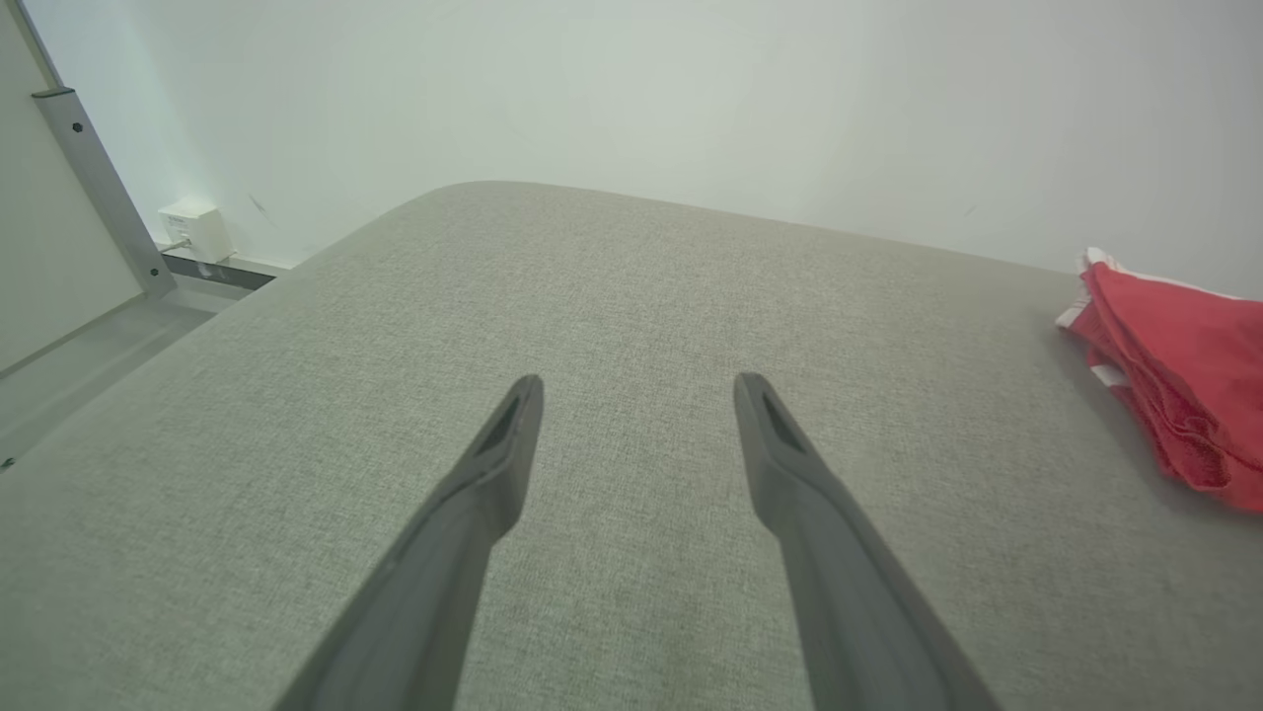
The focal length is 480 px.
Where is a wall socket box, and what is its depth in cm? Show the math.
Location: (190, 218)
Edges: (184, 201), (208, 261)
Span in the image = √((208 − 184)² + (261 − 201)²) = 65 px
Actual span ≈ 10.8 cm
Distance = focal length × actual span / span in the image = 480 × 10.8 / 65 = 79.8 cm
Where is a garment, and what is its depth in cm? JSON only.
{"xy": [1164, 368], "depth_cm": 21.0}
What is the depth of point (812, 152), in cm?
55.8
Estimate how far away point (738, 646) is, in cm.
15.9
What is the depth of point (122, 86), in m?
0.701
